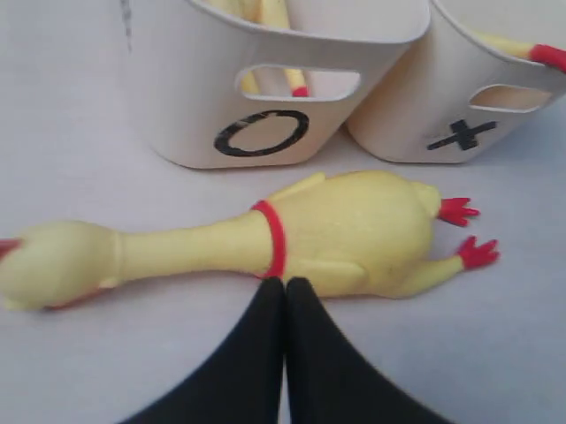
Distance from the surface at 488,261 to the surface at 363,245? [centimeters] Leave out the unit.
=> 16.3
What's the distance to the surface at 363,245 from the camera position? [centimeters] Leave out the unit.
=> 27.1
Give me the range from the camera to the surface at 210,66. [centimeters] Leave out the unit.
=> 22.8
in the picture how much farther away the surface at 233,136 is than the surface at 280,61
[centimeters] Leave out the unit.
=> 5.8
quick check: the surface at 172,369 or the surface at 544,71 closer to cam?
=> surface at 172,369
